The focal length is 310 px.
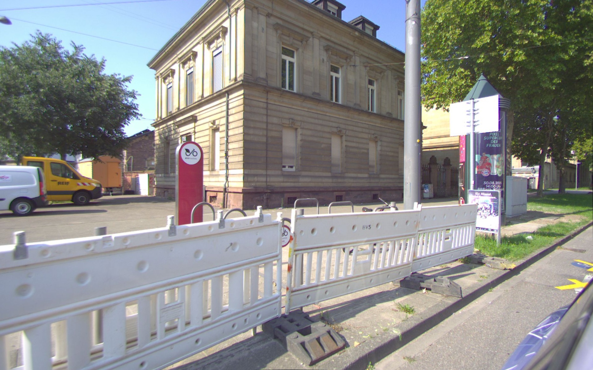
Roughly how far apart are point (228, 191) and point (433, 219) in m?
10.8

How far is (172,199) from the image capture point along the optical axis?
19.2 m

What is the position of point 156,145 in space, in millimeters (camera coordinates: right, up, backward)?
(-10057, 2597, -22723)

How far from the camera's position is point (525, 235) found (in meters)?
7.76

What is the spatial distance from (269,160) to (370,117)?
323 inches

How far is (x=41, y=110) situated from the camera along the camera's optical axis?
14.8 metres

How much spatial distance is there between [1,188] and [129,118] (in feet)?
30.3

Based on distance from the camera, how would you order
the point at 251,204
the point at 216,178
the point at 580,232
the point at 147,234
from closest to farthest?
the point at 147,234
the point at 580,232
the point at 251,204
the point at 216,178

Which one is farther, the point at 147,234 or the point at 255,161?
the point at 255,161

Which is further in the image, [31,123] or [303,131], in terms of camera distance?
[31,123]

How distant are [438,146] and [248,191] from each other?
23.4 metres

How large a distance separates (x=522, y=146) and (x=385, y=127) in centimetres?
2821

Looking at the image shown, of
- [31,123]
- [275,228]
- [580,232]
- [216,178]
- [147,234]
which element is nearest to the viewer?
[147,234]

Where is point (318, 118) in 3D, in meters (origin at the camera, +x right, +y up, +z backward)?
(1.38, 3.21, -16.13)

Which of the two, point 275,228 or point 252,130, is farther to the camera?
point 252,130

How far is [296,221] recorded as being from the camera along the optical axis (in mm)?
9787

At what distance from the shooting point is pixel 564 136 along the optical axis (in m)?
35.1

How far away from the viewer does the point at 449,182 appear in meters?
26.5

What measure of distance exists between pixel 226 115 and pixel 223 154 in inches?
70.1

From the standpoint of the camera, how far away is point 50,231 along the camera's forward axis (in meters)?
7.71

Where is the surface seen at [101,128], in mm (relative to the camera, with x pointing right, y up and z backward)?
(-11530, 3095, -18510)

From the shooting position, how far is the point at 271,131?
1418cm

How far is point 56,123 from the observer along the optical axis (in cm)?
1558
